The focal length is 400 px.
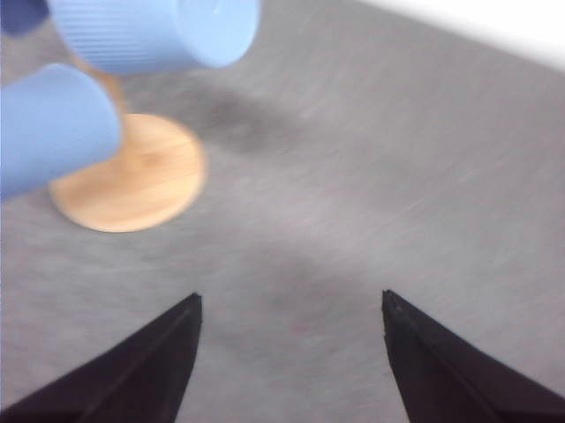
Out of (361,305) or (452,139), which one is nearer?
(361,305)

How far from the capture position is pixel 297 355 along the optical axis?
358 mm

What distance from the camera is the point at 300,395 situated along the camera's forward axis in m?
0.341

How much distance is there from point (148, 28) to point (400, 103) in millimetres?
405

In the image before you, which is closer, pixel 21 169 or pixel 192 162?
pixel 21 169

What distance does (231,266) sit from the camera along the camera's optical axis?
0.393m

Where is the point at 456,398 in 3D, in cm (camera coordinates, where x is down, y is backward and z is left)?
(3.7, -7.9, -3.3)

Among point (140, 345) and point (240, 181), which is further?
point (240, 181)

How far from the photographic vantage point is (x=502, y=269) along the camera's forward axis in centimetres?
42.8

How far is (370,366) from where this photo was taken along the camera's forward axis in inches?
14.22

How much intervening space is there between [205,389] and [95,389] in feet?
0.945

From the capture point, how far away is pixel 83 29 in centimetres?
23.1

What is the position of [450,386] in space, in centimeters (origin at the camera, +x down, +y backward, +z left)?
(3.6, -8.1, -3.2)

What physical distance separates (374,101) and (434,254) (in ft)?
0.747

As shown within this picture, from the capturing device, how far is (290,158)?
472mm

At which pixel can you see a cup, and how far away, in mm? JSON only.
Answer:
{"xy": [154, 31], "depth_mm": 209}

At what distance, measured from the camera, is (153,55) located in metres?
0.223

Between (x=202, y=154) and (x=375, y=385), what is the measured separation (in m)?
0.301
